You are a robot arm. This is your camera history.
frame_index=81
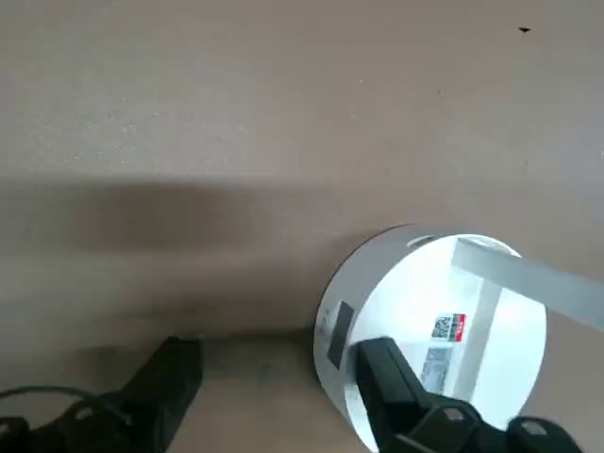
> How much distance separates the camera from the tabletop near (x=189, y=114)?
155 millimeters
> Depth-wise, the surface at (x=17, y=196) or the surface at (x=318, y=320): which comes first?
the surface at (x=17, y=196)
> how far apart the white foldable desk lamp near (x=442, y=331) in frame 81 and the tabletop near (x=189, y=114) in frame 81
156 millimeters
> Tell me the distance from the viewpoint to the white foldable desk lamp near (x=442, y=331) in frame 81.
181 millimeters
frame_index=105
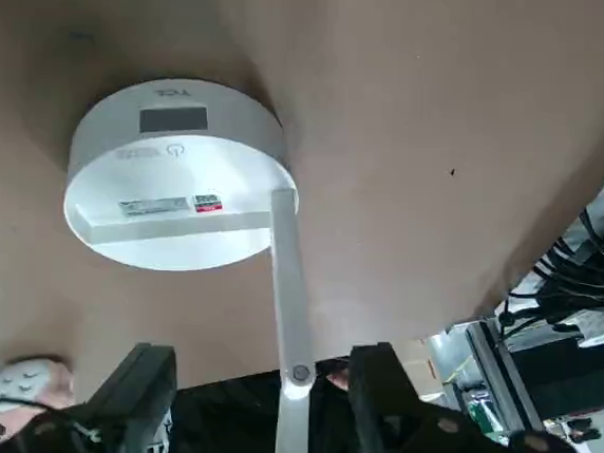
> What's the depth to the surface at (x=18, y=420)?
387 millimeters
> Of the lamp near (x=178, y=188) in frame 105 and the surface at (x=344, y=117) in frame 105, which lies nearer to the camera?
the lamp near (x=178, y=188) in frame 105
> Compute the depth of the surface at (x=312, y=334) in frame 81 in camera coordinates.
187 millimeters
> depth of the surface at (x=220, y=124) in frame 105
176 millimeters
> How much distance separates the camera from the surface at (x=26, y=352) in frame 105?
409 millimeters
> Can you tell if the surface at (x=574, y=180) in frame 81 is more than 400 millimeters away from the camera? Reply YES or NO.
NO
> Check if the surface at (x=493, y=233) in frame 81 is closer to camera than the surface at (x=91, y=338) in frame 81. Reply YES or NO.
NO
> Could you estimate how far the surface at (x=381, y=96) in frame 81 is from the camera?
183 millimeters
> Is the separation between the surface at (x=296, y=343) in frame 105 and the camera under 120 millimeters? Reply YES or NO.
NO
